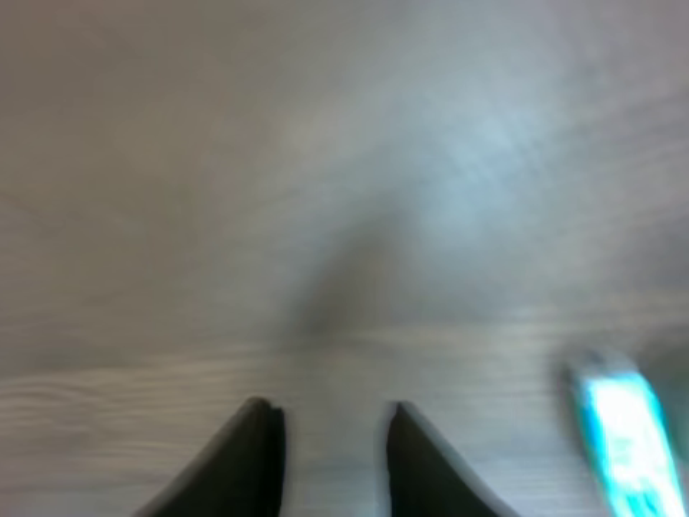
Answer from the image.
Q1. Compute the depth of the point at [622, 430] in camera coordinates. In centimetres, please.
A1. 20.9 cm.

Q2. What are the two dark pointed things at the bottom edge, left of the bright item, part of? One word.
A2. Gripper

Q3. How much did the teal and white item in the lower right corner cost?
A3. I can't tell its price from the photo.

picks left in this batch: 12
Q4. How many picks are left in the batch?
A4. There are 12 picks left in the batch.

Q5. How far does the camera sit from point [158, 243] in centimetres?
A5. 28.1 cm.

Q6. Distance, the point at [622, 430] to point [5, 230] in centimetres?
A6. 36.6 cm.

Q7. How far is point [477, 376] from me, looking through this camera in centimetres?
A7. 26.2 cm.

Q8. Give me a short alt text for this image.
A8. Blurry wrist-camera view of a grey-brown wood-grain surface with dark gripper tips and a bright teal and white item at the lower right.

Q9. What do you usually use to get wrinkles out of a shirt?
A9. An iron

